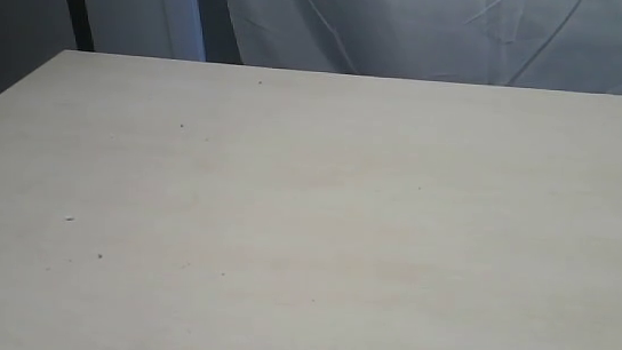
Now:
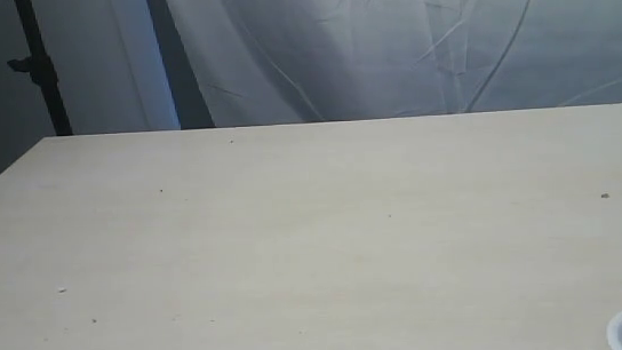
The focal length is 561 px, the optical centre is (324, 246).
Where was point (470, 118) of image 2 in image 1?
[515, 93]
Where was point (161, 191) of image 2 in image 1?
[181, 126]
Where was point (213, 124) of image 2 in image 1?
[240, 60]
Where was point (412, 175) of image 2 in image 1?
[447, 147]
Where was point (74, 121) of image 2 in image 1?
[97, 37]
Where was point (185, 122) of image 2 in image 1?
[211, 54]
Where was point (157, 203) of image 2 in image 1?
[176, 138]
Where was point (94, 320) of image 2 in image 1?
[99, 256]
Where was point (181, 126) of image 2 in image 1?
[206, 57]
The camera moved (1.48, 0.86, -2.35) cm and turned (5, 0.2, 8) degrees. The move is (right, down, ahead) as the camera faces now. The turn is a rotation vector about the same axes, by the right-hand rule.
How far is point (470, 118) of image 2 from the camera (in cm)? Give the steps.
Same point in image 1: (515, 93)
Lens distortion: small
Without the rotation = (515, 93) rotated by (-5, -0.2, -8) degrees = (489, 120)
Shift in x = 489 - 470 = 19 px
Pixels from centre = 489 - 324 = 165 px
Depth = (focal length * move right - pixels from centre * move ahead) / shift = (561 * 1.48 - 165 * (-2.35)) / 19 = (830.28 - (-387.75)) / 19 = 1218.03 / 19 = 64.1 cm
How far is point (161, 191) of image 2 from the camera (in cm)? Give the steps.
Same point in image 1: (181, 126)
Lens distortion: small
Without the rotation = (181, 126) rotated by (-5, -0.2, -8) degrees = (169, 197)
Shift in x = 169 - 161 = 8 px, too small to triangulate
Estimated depth ≈ 57.7 cm
